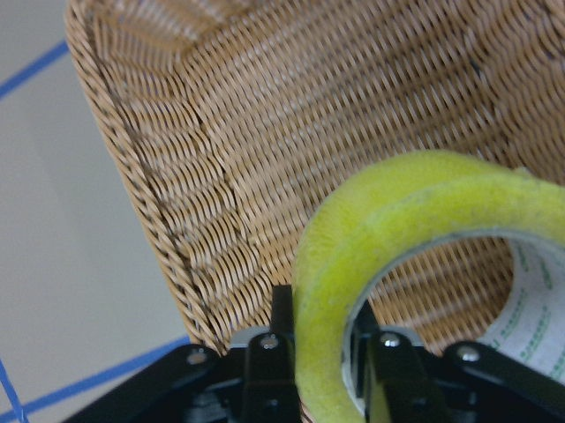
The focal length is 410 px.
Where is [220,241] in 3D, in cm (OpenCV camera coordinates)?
(-4.1, 1.8, 25.8)

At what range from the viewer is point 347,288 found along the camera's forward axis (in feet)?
0.40

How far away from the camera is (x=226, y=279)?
250 millimetres

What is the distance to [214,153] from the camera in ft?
0.90

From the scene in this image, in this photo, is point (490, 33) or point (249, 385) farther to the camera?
point (490, 33)

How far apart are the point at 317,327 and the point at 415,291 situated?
14.5 centimetres

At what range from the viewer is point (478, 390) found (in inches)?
3.98

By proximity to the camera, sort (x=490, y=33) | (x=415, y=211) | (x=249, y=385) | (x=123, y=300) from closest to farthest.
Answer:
(x=249, y=385) → (x=415, y=211) → (x=490, y=33) → (x=123, y=300)

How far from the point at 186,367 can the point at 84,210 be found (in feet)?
0.85

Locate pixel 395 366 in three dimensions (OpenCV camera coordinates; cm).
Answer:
(2.7, 3.7, 9.9)

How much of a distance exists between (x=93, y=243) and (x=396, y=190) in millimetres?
269

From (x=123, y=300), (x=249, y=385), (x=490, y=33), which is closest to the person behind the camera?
(x=249, y=385)

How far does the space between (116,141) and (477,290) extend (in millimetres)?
225

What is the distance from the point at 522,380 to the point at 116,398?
0.309ft

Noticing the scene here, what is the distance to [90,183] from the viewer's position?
31.8 cm

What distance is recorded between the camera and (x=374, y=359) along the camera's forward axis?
10.3 centimetres

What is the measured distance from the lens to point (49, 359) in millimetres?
334

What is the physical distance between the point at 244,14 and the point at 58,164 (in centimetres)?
18.6

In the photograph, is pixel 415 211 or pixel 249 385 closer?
pixel 249 385

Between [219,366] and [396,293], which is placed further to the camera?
[396,293]

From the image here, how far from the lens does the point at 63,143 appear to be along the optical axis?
32.3 cm

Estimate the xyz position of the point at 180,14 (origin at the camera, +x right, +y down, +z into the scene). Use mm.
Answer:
(-66, -125, 258)

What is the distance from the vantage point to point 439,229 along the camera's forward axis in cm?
11.8
